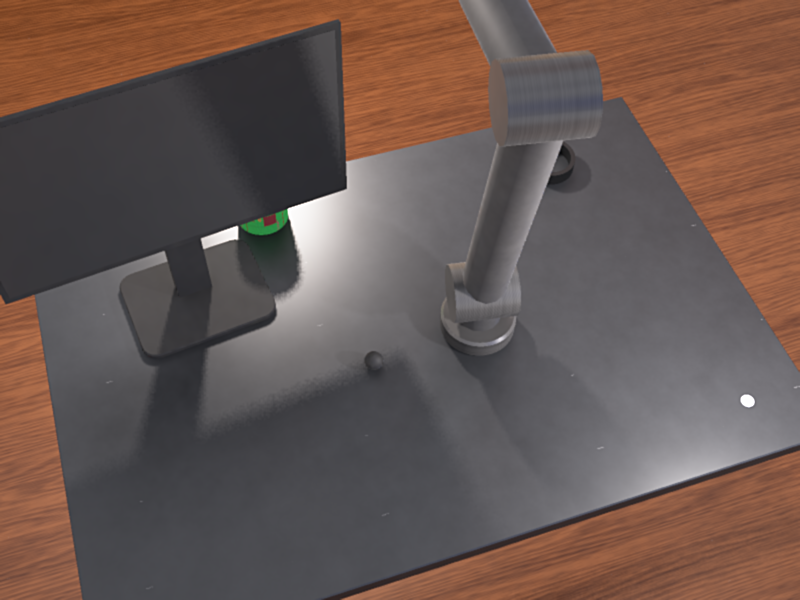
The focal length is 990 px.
Say which is nearer to the lens: the spot at (608, 554) or the spot at (741, 73). Reply in plain English.
=> Checking the spot at (608, 554) against the spot at (741, 73), the one with less depth is the spot at (608, 554).
Could you check which is nearer to the camera, the spot at (212, 240) or the monitor at pixel (173, 181)? Reply in plain English.
=> Of the spot at (212, 240) and the monitor at pixel (173, 181), the one in front from the camera's view is the monitor at pixel (173, 181).
I want the one farther from the camera, the spot at (99, 58) or the spot at (266, 233). Reply in plain English.
=> Between the spot at (99, 58) and the spot at (266, 233), the greater distance from the camera belongs to the spot at (99, 58).
hey which is further back, the spot at (305, 115) or the spot at (667, 277)
Reply in plain English.
=> Between the spot at (667, 277) and the spot at (305, 115), the one that lies farther from the camera is the spot at (667, 277).
How far back from the lens is the ball at pixel (373, 360)? No need to be exact. Reply in plain English.
=> Measured from the camera, the ball at pixel (373, 360) is 151 centimetres away.
Work out how far the monitor at pixel (173, 181) is from the ball at pixel (373, 360). No need to be exact. Reply in plain English.
=> As the crow flies, the monitor at pixel (173, 181) to the ball at pixel (373, 360) is 40 centimetres.
